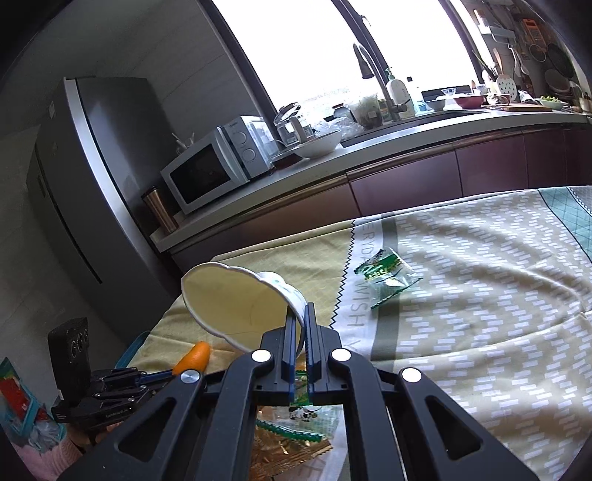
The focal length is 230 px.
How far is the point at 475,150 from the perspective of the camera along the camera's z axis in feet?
1.526

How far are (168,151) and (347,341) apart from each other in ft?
4.161

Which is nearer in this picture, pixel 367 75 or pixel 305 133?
pixel 367 75

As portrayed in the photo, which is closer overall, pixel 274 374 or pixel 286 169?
pixel 274 374

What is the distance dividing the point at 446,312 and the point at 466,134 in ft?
1.951

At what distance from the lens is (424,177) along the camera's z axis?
0.546m

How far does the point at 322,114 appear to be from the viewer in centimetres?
98.8

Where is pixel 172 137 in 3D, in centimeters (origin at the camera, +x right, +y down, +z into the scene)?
(-72.4, -68.6, 104.0)

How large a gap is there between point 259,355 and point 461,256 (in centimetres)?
25.3

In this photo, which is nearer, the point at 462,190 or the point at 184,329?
the point at 184,329

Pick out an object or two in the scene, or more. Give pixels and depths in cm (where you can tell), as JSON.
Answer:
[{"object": "patterned cloth", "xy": [481, 296], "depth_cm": 16.7}, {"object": "white paper cup", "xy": [237, 303], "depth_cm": 14.8}, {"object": "fridge", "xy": [93, 167]}]

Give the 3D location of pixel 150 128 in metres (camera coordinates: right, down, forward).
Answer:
(-0.778, -0.674, 0.875)

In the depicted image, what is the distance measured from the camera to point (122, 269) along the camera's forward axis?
786 mm

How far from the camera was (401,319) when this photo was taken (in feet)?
0.661

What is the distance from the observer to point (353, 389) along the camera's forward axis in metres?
0.060

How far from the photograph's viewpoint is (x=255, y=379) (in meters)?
0.070

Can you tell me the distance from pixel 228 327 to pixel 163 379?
157mm

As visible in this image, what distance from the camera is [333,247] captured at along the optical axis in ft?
1.189
